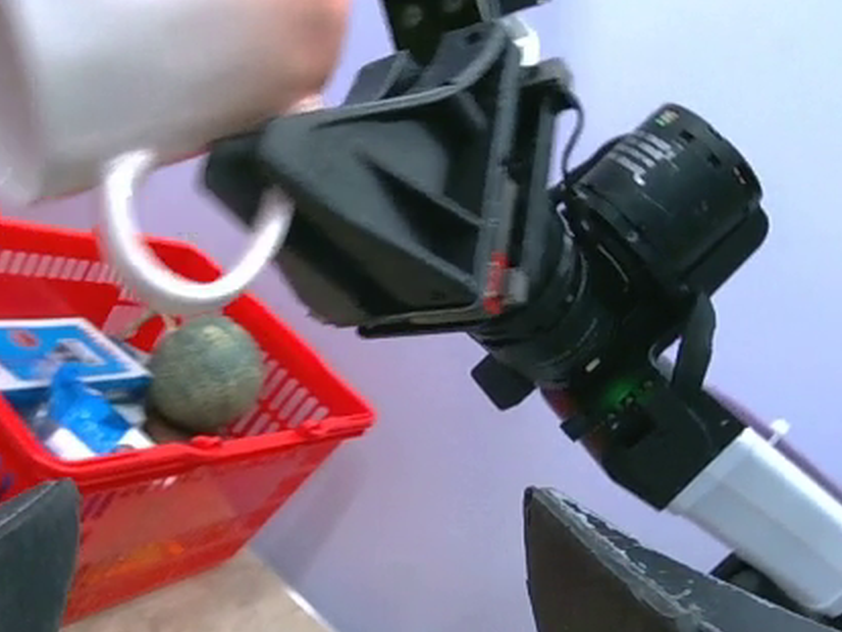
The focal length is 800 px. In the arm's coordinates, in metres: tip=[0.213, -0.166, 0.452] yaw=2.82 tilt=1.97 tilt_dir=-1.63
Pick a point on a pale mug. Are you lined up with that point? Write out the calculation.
Pale mug: pixel (113, 21)
Going straight down, the gripper lands: below the image
Gap right in the image ≈ -0.077 m
Gap up in the image ≈ 0.048 m
Image right, in the arm's axes = (cos(yaw), sin(yaw)) = (cos(2.82), sin(2.82)) = (-0.949, 0.316)
Image up, in the arm's axes = (-sin(yaw), cos(yaw)) = (-0.316, -0.949)
Move = gap right × image right + gap up × image up = -0.077 × (-0.949, 0.316) + 0.048 × (-0.316, -0.949) = (0.058, -0.070) m
New position = tip + move = (0.213, -0.166) + (0.058, -0.070) = (0.271, -0.236) m
Length of the move = √(0.058² + (-0.070)²) = 0.091 m
Lined up (within 0.02 m)? 0.091 ≥ 0.02, so no
